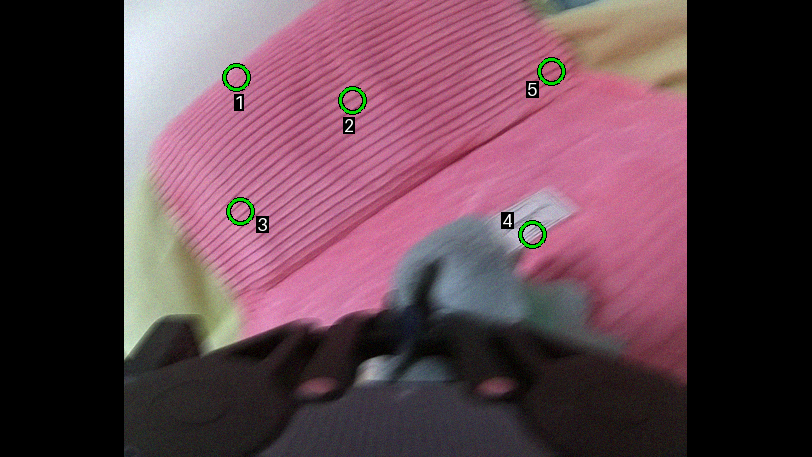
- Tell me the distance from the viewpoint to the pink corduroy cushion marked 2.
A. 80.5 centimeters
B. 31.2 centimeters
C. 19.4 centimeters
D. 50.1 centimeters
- D
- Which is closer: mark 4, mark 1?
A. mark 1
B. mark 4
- B
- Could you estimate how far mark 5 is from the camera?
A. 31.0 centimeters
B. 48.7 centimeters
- B
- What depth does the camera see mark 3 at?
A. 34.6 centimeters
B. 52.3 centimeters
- B
